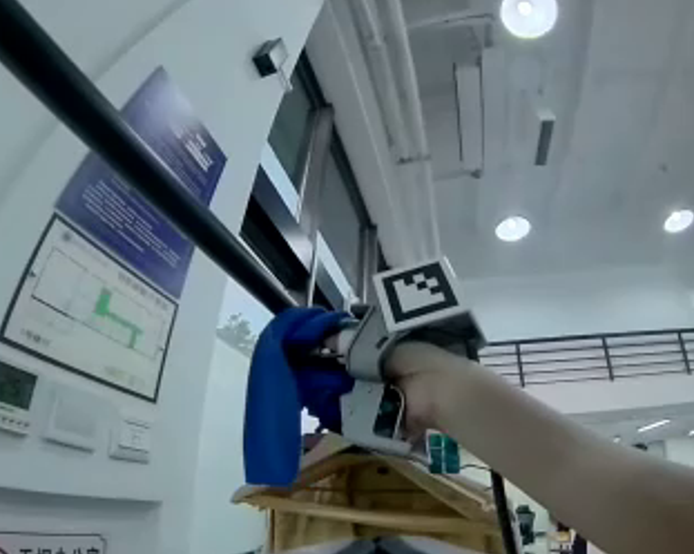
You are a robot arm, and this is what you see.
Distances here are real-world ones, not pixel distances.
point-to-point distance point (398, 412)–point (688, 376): 21.5 ft
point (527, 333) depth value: 16.2 ft
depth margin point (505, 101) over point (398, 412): 11.2 ft
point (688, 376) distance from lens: 12.3 ft
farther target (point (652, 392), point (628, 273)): point (628, 273)
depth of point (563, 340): 15.3 ft
